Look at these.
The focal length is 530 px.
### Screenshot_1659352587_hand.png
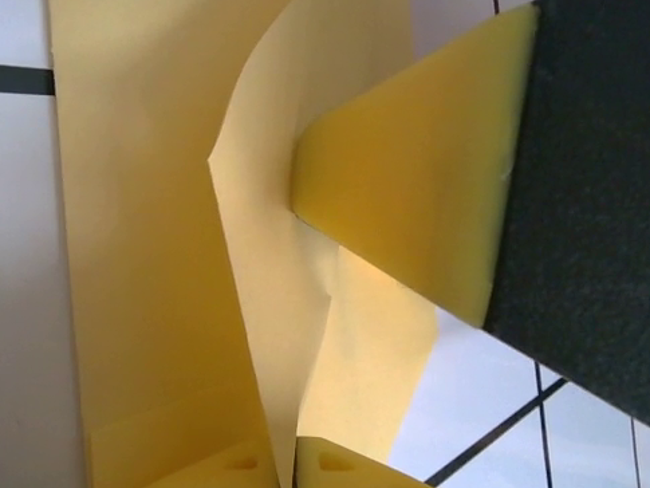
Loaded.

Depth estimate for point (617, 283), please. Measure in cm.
5.4 centimetres
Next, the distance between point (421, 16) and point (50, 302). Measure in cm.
12.7 centimetres
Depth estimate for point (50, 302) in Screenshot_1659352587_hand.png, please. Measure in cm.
7.5 centimetres
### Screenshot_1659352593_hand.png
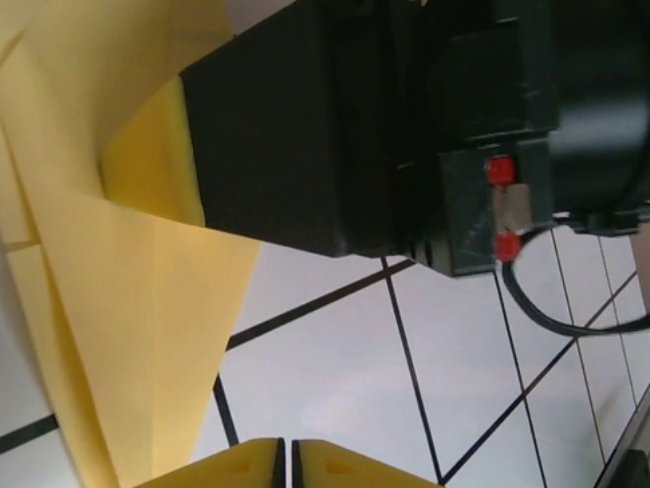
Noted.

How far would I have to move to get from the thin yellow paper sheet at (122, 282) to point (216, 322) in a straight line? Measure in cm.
3.4 centimetres
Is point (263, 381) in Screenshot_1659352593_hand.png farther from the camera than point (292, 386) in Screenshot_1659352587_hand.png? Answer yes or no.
Yes
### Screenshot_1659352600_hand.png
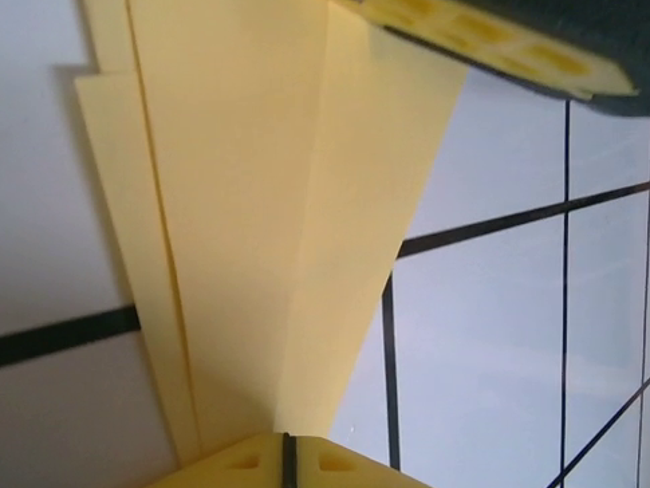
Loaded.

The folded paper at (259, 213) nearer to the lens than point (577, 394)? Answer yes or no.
Yes
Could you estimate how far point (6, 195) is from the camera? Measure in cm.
6.2 centimetres
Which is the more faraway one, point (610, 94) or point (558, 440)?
Point (558, 440)
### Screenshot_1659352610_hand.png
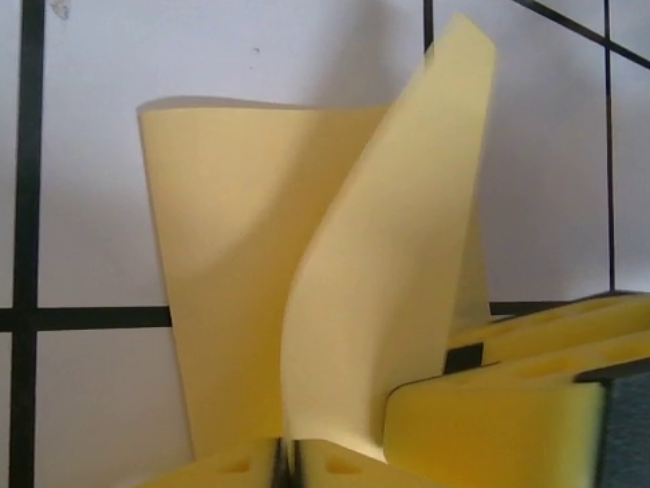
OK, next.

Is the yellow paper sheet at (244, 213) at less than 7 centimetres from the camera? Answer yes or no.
No
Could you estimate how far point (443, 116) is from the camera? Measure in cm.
13.6 centimetres
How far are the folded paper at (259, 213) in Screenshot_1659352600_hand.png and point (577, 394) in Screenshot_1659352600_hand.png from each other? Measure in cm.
17.0 centimetres
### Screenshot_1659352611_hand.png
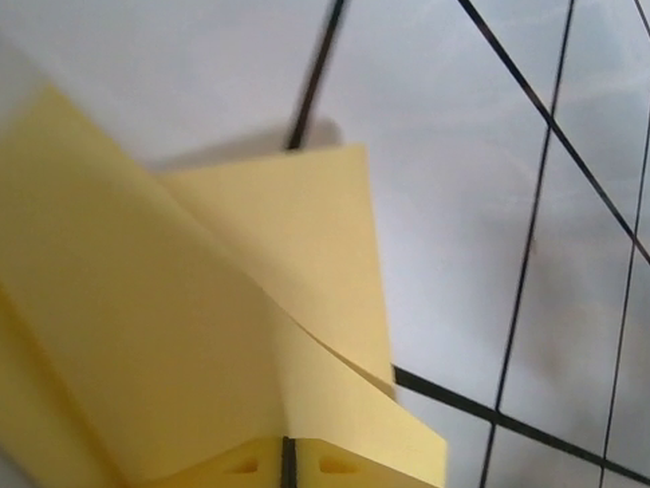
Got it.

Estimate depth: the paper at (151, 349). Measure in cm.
7.8 centimetres
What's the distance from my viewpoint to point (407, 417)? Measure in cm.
12.1 centimetres
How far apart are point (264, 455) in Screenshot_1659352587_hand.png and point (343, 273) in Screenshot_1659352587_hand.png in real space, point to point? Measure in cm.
5.0 centimetres
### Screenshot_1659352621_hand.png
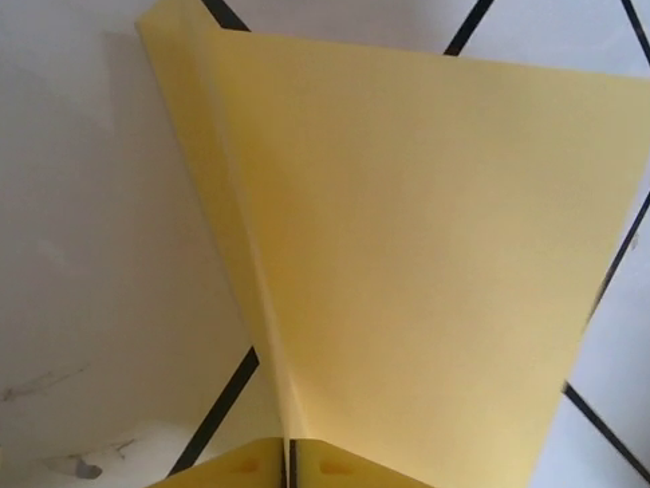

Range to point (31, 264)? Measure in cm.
8.2 centimetres
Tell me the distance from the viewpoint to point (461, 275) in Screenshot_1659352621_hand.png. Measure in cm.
13.9 centimetres
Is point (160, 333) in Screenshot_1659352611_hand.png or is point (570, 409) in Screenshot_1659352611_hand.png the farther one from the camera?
Point (570, 409) in Screenshot_1659352611_hand.png
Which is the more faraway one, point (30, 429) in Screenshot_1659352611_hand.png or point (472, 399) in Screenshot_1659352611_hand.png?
Point (472, 399) in Screenshot_1659352611_hand.png
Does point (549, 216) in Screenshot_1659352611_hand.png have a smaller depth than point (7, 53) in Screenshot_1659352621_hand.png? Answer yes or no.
No
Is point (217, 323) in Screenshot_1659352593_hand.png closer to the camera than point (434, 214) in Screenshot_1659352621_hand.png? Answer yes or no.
No
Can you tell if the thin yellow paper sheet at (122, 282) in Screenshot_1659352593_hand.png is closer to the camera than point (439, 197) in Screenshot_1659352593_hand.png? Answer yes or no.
No
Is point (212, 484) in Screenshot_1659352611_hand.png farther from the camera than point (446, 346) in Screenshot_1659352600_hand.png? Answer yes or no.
No
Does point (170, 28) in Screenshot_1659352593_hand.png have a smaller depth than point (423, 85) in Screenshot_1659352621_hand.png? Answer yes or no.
No
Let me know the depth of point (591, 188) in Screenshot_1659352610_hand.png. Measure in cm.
20.2 centimetres
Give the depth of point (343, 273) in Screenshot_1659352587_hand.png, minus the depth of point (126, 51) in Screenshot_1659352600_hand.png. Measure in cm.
4.9 centimetres
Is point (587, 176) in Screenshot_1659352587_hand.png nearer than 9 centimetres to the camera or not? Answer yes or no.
Yes
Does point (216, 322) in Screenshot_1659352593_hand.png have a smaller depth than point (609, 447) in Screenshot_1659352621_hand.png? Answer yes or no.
Yes
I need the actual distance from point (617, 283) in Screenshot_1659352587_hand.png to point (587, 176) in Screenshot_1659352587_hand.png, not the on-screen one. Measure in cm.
1.1 centimetres
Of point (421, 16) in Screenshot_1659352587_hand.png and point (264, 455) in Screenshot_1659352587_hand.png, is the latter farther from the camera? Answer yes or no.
No
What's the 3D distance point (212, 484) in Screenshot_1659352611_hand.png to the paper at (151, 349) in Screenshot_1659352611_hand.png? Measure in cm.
2.2 centimetres
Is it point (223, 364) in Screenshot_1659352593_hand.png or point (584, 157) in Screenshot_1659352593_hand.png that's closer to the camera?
Point (584, 157) in Screenshot_1659352593_hand.png
